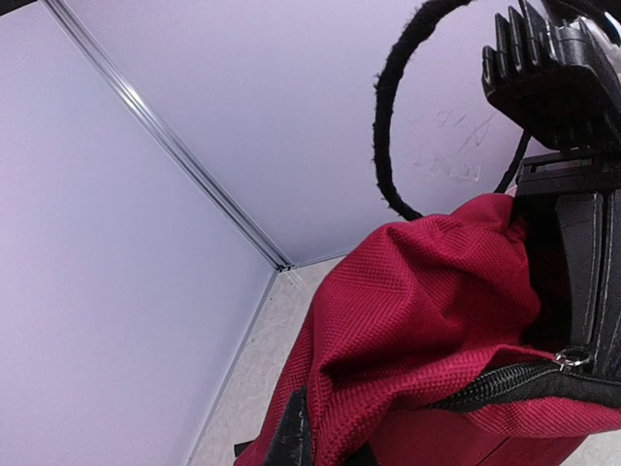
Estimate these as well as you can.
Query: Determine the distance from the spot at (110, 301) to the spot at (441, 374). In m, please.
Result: 0.624 m
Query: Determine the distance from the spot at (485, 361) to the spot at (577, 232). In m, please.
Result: 0.069 m
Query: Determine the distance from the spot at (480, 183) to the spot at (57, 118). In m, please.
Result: 0.840 m
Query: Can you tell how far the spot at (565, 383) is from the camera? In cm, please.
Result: 7.9 cm
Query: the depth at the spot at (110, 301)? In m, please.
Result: 0.546 m
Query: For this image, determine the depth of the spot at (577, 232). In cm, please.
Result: 10.3 cm
